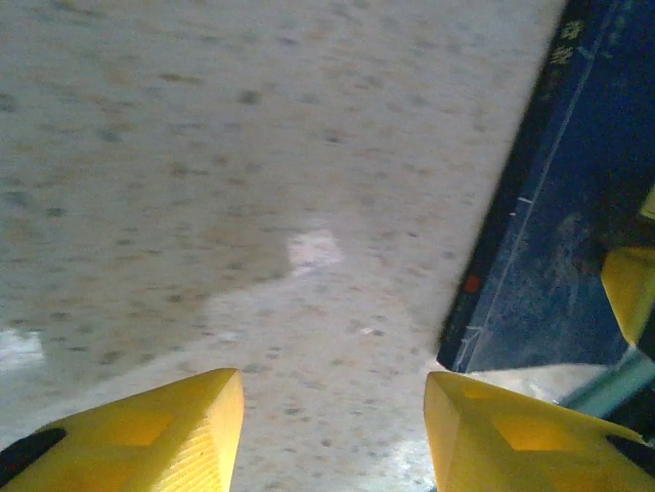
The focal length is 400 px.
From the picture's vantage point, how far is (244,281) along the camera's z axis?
107 mm

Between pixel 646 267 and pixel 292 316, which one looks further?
pixel 646 267

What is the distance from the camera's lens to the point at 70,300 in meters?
0.088

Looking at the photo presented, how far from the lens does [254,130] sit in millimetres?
94

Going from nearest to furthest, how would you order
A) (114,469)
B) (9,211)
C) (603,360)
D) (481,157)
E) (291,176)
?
(114,469) < (9,211) < (291,176) < (481,157) < (603,360)

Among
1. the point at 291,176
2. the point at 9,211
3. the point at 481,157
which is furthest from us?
the point at 481,157

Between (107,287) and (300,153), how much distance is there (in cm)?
5.6

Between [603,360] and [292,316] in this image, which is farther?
[603,360]

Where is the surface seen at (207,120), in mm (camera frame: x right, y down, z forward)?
(-27, -28, 88)

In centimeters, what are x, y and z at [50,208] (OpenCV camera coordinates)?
(-5.6, -0.7, 8.0)

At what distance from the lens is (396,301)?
137 millimetres

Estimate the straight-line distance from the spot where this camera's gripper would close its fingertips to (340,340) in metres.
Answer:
0.038

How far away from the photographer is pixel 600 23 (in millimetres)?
128

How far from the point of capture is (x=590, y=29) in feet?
0.417

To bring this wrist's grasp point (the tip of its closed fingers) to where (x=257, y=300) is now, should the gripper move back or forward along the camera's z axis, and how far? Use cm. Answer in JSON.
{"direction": "forward", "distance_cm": 1.7}

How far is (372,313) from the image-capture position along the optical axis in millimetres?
133

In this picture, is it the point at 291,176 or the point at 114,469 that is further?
the point at 291,176

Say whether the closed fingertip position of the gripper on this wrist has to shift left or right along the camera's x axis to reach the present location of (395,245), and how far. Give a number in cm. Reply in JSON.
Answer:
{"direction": "right", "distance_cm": 2.1}

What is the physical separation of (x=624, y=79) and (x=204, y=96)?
0.149 meters

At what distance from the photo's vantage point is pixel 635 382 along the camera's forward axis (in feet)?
0.924

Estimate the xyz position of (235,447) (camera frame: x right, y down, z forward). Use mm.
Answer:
(-20, 45, 88)

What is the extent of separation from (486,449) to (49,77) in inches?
3.86

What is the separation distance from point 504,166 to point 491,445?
0.348 feet

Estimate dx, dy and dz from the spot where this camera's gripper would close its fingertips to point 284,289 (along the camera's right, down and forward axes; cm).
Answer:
(-1.4, -2.2, 2.0)

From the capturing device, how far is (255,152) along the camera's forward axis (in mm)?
96

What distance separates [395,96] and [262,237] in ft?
0.173

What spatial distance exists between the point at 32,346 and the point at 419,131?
112 mm
